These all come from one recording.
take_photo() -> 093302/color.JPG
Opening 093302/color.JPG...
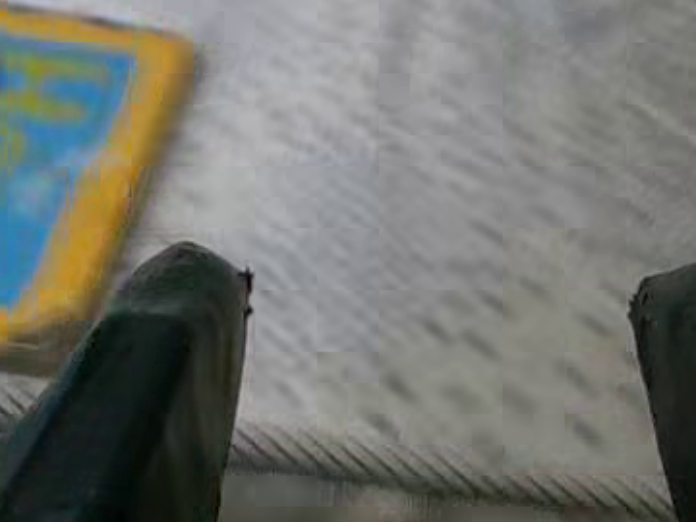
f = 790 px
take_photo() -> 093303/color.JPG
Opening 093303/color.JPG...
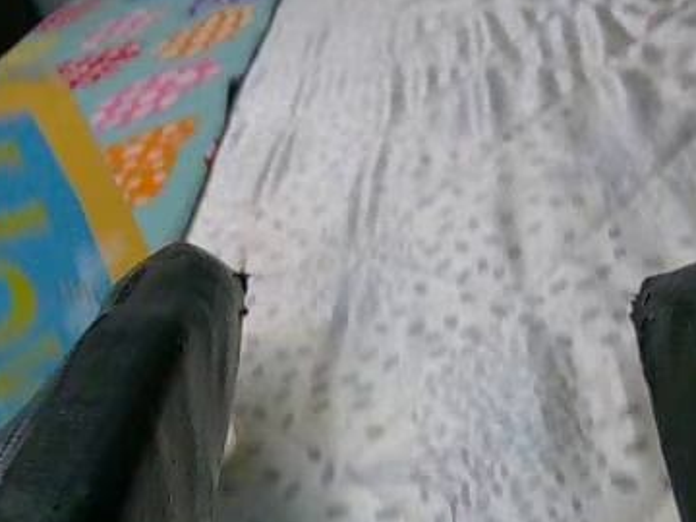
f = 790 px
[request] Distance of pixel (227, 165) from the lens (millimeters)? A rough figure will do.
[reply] 554 millimeters.
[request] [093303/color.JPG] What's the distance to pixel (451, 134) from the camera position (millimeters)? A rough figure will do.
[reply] 470 millimeters.
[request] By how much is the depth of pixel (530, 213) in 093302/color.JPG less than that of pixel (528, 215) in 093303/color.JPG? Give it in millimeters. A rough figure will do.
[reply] 86 millimeters.
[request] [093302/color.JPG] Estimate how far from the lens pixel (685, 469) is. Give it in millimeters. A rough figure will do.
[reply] 86 millimeters.
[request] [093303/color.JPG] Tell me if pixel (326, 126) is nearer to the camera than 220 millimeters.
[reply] No.
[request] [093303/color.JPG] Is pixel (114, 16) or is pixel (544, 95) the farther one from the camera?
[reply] Pixel (114, 16).
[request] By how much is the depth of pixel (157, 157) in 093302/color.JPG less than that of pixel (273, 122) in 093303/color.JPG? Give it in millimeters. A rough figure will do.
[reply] 310 millimeters.
